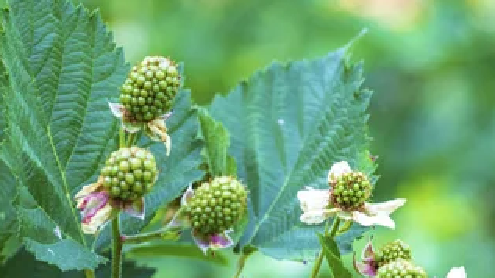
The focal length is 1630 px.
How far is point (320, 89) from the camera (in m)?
0.376
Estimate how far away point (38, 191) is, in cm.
33.7
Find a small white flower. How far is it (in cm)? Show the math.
Position in the image: (328, 208)
Edge pixels: (297, 196), (391, 213)
Apparent size = √((391 - 297)² + (213 - 196)²) = 96 px
True size ≈ 2.0 cm
Depth = focal length × true size / apparent size = 1630 × 2.0 / 96 = 34.0 cm
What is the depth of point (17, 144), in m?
0.330
